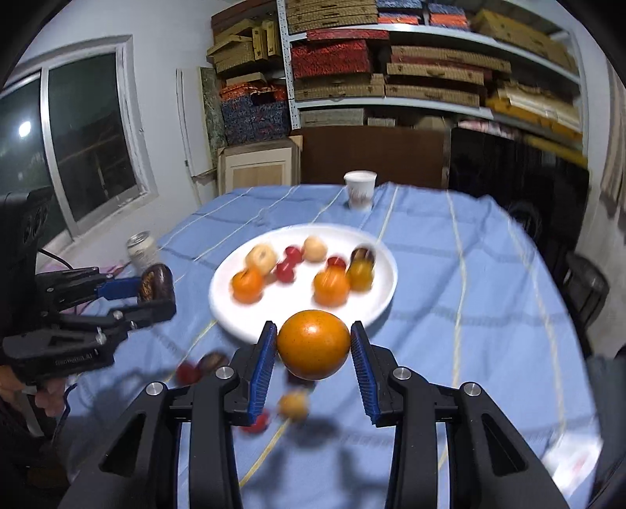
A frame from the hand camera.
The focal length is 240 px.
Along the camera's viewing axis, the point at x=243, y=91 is 1.329m out.
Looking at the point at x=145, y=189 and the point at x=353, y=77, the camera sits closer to the point at x=353, y=77.
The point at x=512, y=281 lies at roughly 0.296m from the camera.
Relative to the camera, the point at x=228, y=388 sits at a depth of 0.068m.
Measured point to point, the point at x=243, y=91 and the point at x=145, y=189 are 0.955m apart.
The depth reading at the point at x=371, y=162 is 1.247m.
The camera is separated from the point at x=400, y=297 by 0.319m.
